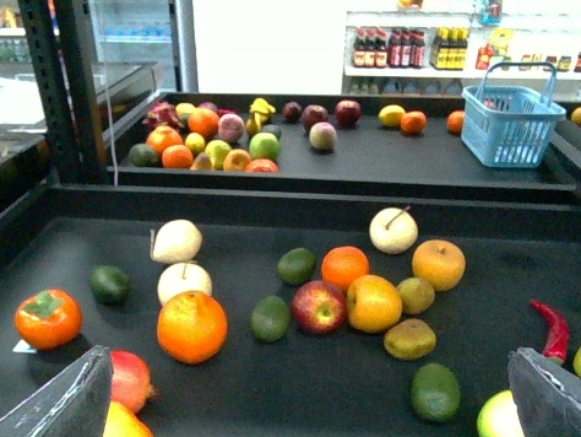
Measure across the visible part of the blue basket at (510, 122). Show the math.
True size ~ 30.2 cm
Edges: (466, 115), (564, 115)
Apparent size = 564 - 466 = 98 px
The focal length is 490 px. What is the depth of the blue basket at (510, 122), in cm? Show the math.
Depth = focal length * true size / apparent size = 490 * 30.2 / 98 = 151.0 cm
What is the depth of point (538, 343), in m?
0.77
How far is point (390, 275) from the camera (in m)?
0.95
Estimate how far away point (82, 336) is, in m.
0.77
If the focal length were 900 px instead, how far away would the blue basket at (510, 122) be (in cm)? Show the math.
Depth = focal length * true size / apparent size = 900 * 30.2 / 98 = 277.3 cm
